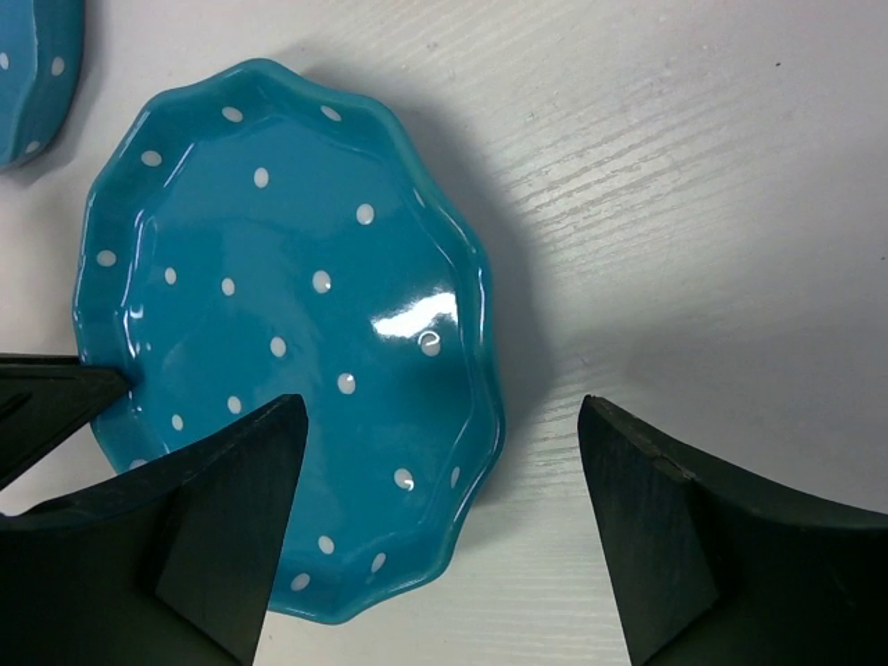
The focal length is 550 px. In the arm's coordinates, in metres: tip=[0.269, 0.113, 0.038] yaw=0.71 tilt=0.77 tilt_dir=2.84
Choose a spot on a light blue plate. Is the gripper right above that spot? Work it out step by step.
Light blue plate: at (275, 249)
Where the gripper would land: (476, 382)
Gap right in the picture ≈ -0.081 m
Gap up in the picture ≈ 0.039 m
Picture right, in the arm's axes = (cos(yaw), sin(yaw)) = (cos(0.71), sin(0.71)) = (0.758, 0.652)
Picture up, in the arm's axes = (-sin(yaw), cos(yaw)) = (-0.652, 0.758)
Move = gap right * picture right + gap up * picture up = -0.081 * (0.758, 0.652) + 0.039 * (-0.652, 0.758) = (-0.087, -0.023) m
Goal = tip + move = (0.269, 0.113) + (-0.087, -0.023) = (0.182, 0.090) m
Distance to move = sqrt((-0.087)^2 + (-0.023)^2) = 0.090 m
Lined up (within 0.02 m)? 0.090 >= 0.02, so no
